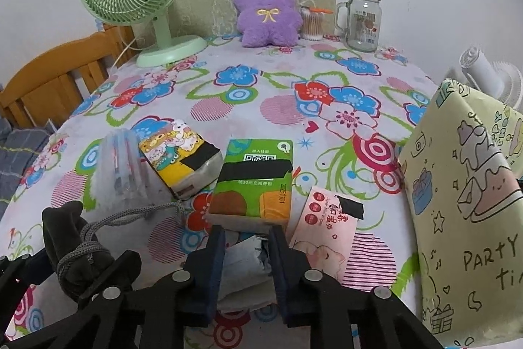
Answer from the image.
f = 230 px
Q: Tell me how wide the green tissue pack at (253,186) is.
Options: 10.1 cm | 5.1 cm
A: 5.1 cm
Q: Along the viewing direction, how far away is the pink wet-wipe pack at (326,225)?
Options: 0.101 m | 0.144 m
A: 0.144 m
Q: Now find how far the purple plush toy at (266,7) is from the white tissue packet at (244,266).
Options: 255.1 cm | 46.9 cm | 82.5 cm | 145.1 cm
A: 46.9 cm
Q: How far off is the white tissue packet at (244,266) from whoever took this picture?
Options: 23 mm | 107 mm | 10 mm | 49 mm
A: 107 mm
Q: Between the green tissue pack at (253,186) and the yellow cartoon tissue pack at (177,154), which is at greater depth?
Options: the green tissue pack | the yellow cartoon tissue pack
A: the yellow cartoon tissue pack
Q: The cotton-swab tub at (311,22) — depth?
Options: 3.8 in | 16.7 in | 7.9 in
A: 16.7 in
